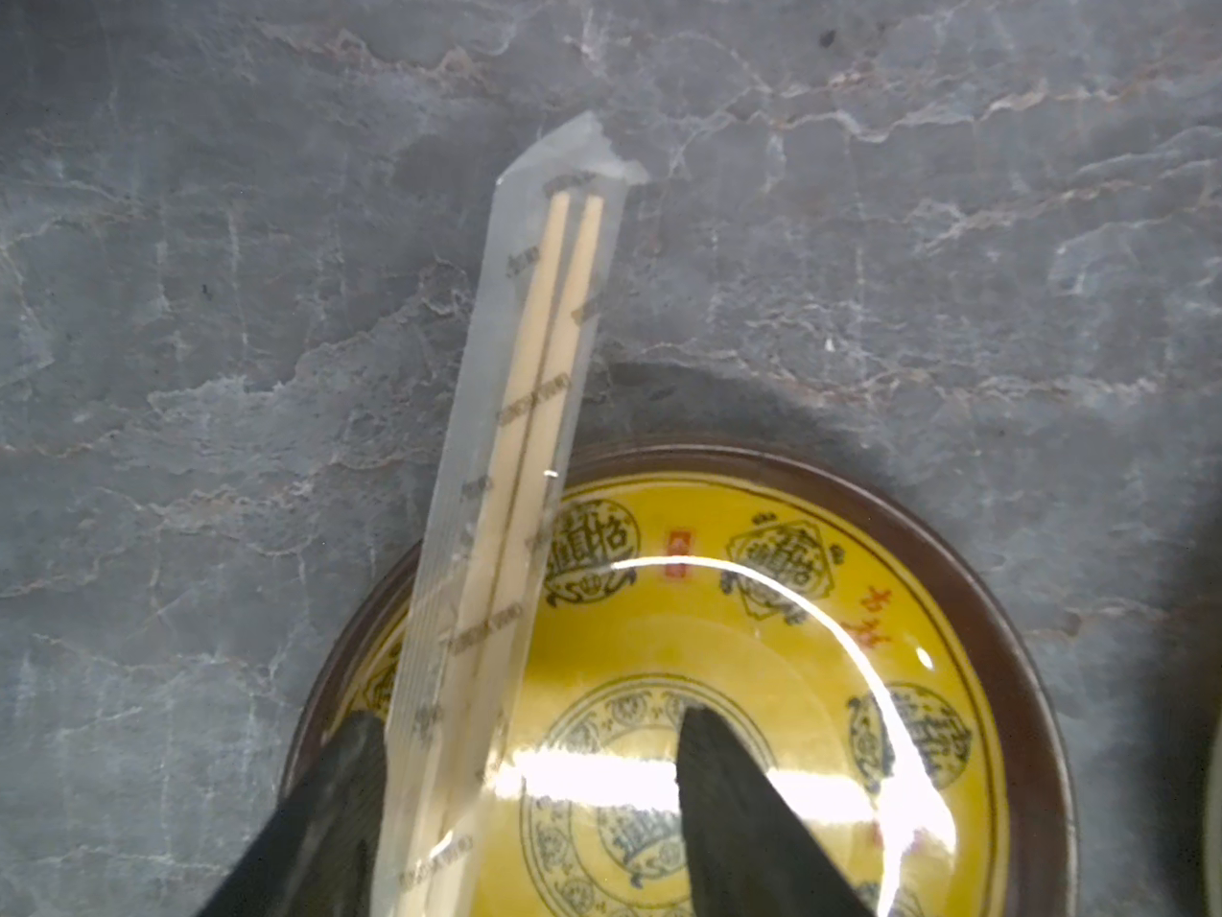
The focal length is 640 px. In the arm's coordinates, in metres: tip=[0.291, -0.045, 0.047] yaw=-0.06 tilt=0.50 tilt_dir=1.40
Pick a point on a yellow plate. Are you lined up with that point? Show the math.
Yellow plate: at (736, 594)
Going straight down, the gripper lands at: (522, 680)
Error right in the picture: about 0.046 m
Error up in the picture: about 0.008 m
Picture right, in the arm's axes = (cos(yaw), sin(yaw)) = (cos(-0.06), sin(-0.06)) = (0.998, -0.060)
Picture up, in the arm's axes = (-sin(yaw), cos(yaw)) = (0.060, 0.998)
Move = error right * picture right + error up * picture up = 0.046 * (0.998, -0.060) + 0.008 * (0.060, 0.998) = (0.046, 0.005) m
New position = tip + move = (0.291, -0.045) + (0.046, 0.005) = (0.337, -0.040) m
Length of the move = sqrt(0.046^2 + 0.005^2) = 0.046 m
Lined up (within 0.02 m)? 0.046 >= 0.02, so no
